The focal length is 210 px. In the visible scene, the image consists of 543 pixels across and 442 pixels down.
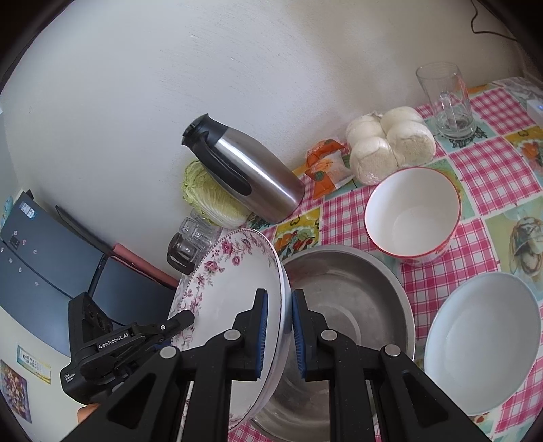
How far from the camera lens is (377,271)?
17.8cm

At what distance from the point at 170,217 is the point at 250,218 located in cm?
52.2

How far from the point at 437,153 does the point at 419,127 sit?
6.6cm

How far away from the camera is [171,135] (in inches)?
20.19

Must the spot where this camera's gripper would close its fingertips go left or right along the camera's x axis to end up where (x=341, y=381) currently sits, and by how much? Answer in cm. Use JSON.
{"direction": "right", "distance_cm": 2.0}

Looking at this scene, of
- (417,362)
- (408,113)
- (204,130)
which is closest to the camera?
(417,362)

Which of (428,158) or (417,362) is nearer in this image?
(417,362)

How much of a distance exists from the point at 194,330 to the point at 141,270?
149.2cm

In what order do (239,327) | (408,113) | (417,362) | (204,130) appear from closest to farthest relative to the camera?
(239,327) → (417,362) → (408,113) → (204,130)

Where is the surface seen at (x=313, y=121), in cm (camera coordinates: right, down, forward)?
(9.2, -28.4, 44.0)

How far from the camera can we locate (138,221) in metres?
0.937

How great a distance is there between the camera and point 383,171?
0.273 meters

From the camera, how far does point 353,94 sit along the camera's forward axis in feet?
1.179

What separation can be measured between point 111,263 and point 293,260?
1479 millimetres

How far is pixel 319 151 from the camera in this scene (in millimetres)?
397

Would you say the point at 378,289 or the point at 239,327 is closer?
the point at 239,327

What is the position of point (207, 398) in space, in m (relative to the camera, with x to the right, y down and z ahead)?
(-0.019, 0.046, 0.045)

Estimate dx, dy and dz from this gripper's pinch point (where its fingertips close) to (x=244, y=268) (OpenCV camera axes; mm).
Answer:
(-30, -9, 69)

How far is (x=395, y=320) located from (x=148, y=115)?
710 mm

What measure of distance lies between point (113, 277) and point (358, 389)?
5.240ft

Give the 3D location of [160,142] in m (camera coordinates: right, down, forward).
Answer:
(-0.363, -0.306, 0.536)

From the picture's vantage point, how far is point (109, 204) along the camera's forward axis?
2.757 ft

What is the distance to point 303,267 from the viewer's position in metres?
0.265

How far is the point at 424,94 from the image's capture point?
0.971ft

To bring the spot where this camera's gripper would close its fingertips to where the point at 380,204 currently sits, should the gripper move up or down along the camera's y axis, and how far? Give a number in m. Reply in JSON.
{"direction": "up", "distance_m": 0.079}

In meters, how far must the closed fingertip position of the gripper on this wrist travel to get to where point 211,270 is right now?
0.116

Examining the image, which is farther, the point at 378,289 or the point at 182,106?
the point at 182,106
